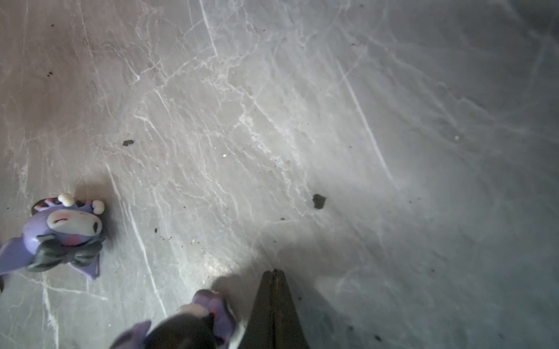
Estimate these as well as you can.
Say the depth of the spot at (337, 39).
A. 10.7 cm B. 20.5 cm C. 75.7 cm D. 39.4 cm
A.
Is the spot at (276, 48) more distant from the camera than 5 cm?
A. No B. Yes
B.
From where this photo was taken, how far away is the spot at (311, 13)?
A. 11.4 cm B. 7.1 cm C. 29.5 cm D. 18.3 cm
A.
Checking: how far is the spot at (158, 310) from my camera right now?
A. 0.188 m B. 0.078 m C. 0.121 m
C.
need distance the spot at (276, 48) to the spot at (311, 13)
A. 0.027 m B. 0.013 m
A.
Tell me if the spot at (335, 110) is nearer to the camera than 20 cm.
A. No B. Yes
B.
